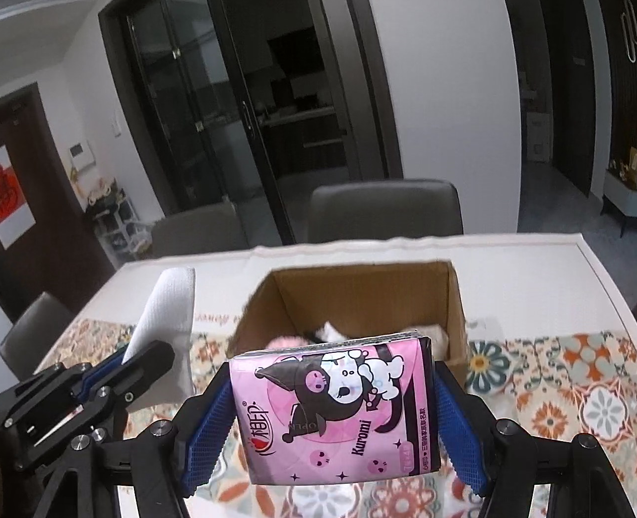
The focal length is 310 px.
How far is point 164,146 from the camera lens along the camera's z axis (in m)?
1.74

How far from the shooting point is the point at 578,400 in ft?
0.84

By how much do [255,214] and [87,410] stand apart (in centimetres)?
190.1

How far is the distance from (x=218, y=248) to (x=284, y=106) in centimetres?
320.0

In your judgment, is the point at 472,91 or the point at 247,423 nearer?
the point at 247,423

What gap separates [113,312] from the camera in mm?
733

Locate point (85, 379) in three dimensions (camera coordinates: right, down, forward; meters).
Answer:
(-0.121, 0.058, 0.113)

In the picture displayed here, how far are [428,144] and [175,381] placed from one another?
4.562 feet

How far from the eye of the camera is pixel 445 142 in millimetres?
1233

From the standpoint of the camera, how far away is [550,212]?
6.108ft

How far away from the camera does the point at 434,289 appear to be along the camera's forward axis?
0.35 m

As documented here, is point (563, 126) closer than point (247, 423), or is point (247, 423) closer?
point (247, 423)

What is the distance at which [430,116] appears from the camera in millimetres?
1184

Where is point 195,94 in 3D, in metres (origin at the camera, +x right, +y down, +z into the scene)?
(-0.720, -0.970, 1.501)

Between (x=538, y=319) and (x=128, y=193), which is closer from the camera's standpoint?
(x=538, y=319)

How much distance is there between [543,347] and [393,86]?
1198 millimetres

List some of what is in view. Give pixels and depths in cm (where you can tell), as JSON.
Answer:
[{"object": "patterned tile runner", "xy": [576, 389], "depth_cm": 26.8}, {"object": "round white table", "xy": [551, 280], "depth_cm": 44.0}, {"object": "pink Kuromi tissue pack", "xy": [338, 409], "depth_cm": 9.2}, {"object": "box", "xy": [452, 299]}]

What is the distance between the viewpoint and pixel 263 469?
91 mm
